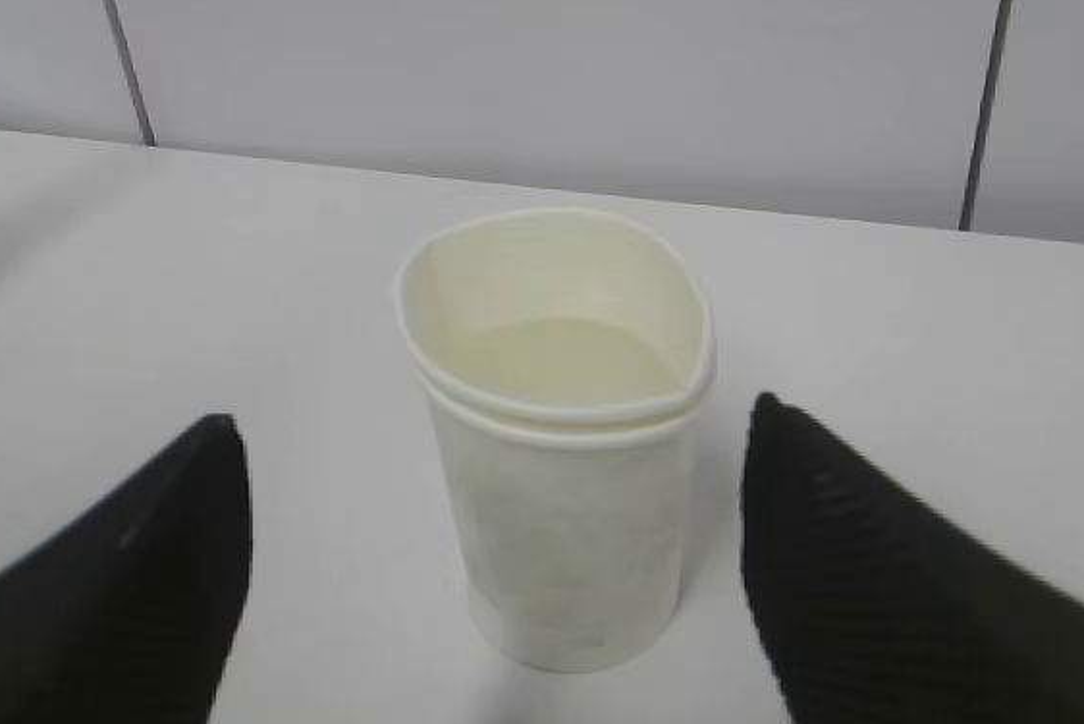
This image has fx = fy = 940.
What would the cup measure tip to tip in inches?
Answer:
4.2
